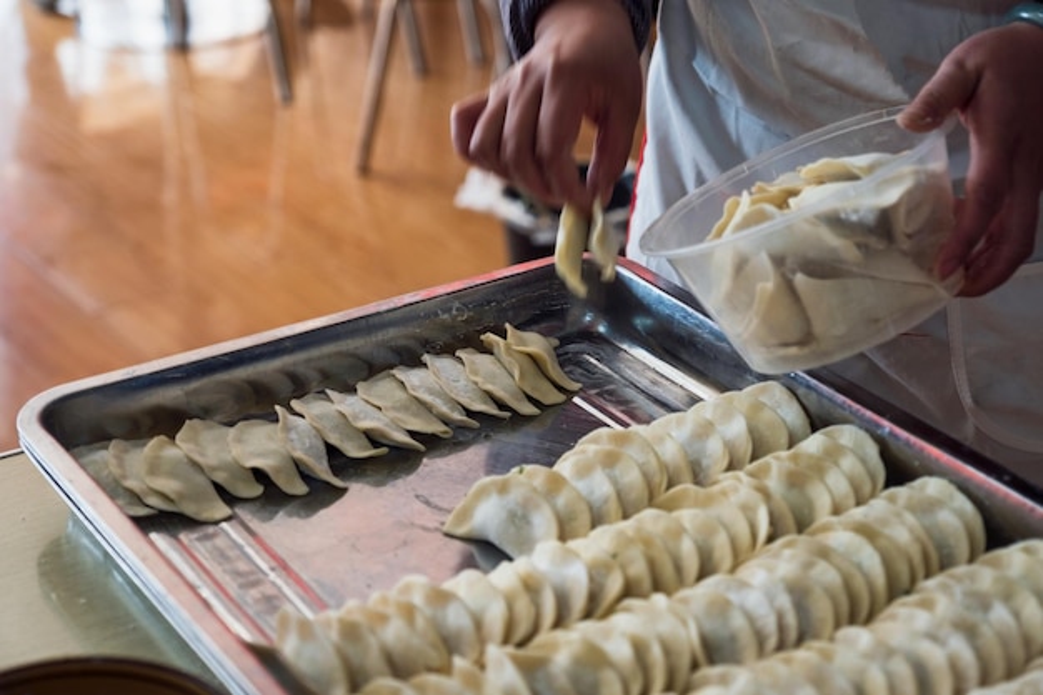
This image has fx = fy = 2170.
> what is distance between the row of dumplings at pixel column 327, row 429 and pixel column 875, row 529
(Unit: metres) Answer in JSON.
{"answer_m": 0.4}
> How far off is the row of dumplings at pixel column 327, row 429 from whoever took this picture? (Unit: metres) Answer in JSON.
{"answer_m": 1.5}
> does the uncooked dumpling at pixel column 504, row 515 sit further than 0.7 meters away from the lens
Answer in JSON.
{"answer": true}
